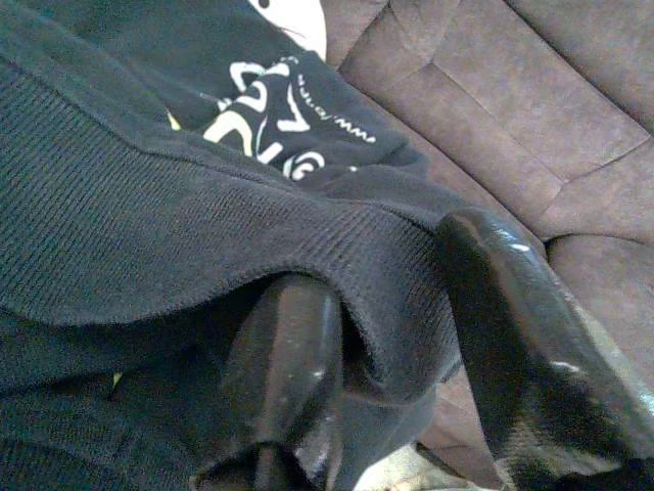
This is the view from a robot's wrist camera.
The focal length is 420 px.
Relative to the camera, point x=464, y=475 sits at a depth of 95.8 centimeters.
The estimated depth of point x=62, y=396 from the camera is 10.0 centimeters.
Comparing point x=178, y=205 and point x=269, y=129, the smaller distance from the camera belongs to point x=178, y=205.
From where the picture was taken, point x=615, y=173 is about 88.0 centimeters away.
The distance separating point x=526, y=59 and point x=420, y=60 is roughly 21.4 centimeters.
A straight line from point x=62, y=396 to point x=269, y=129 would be 15.2 centimeters long.
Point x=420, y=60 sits 85.3 centimeters from the camera.
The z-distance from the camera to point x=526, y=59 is 83.2 centimeters.
